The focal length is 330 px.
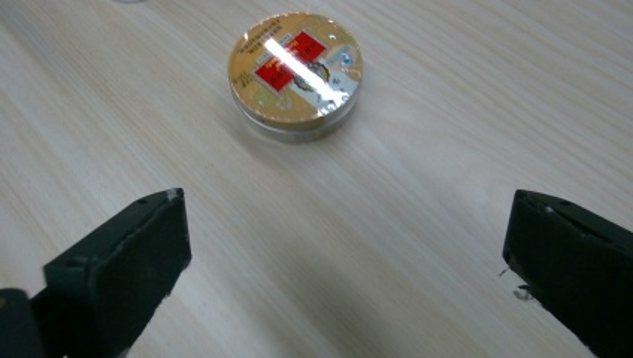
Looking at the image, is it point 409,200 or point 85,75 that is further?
point 85,75

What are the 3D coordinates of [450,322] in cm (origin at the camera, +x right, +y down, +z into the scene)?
(6.1, 6.6, 14.8)

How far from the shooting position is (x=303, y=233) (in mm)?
162

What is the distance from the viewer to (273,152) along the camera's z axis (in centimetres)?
17.6

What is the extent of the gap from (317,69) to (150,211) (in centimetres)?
12.3

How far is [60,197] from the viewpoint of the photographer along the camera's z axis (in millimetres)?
171

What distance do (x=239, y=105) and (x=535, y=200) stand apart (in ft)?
0.462

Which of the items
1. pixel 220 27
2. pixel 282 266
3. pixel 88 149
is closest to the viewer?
pixel 282 266

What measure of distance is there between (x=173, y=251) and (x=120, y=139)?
0.430 feet

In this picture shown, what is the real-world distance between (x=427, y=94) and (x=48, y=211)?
0.215 meters

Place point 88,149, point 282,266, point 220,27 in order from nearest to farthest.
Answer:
point 282,266
point 88,149
point 220,27

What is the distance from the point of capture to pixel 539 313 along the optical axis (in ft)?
0.487

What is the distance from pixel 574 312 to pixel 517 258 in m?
0.017

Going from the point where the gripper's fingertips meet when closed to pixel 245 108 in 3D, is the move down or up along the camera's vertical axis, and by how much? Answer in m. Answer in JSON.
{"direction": "up", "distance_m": 0.043}

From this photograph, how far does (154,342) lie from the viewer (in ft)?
0.483

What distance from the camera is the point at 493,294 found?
15.1 cm

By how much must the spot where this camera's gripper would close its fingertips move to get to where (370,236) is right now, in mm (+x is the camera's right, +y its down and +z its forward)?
(18, 22, 49)

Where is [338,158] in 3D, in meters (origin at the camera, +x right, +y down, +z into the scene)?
(0.012, -0.011, 0.175)

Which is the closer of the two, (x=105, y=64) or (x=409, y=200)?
(x=409, y=200)

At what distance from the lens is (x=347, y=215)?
0.165m

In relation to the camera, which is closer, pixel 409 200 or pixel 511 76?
pixel 409 200

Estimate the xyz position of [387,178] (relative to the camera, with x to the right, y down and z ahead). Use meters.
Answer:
(0.038, 0.000, 0.171)

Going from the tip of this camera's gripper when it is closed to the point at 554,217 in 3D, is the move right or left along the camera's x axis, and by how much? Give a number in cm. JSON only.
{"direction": "right", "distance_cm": 4.5}

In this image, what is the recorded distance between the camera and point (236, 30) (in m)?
0.204

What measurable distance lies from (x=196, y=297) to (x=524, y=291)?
0.503 ft

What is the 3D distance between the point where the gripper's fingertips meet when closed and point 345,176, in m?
0.060

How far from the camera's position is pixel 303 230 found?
163 millimetres
